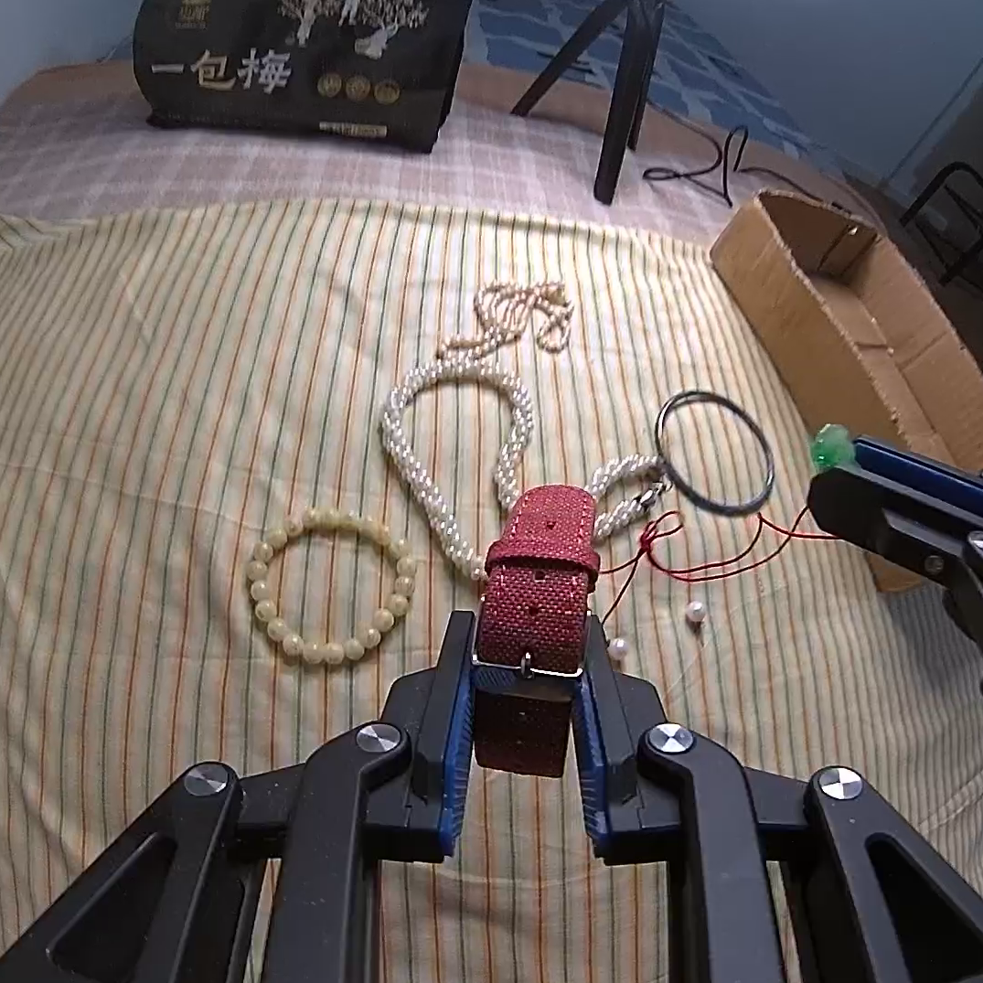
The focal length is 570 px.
Q1. Which of the two, the striped cloth at [52, 432] or the red-strapped watch at [540, 564], is further from the camera?
A1. The striped cloth

Q2. How broad is the red-strapped watch at [540, 564]? Report lengths in centimetres.
A2. 1.9 cm

Q3. What distance is there between the red-strapped watch at [540, 564] and the striped cloth at [52, 432]? Report lengths in centimetres.
A3. 22.0 cm

